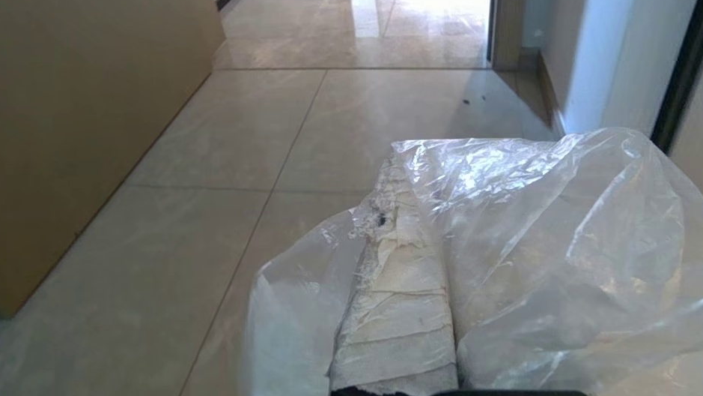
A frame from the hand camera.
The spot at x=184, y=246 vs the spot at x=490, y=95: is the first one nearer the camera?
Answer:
Yes
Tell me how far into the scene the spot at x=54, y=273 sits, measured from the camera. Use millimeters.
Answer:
1061 mm
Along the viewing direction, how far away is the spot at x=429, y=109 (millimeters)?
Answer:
1375 mm
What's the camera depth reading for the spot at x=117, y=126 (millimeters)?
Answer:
1242 mm
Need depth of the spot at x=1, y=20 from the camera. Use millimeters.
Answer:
929 mm
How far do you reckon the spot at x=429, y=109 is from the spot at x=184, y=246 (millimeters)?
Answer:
744 mm
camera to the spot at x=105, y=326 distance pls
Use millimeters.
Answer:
944 mm
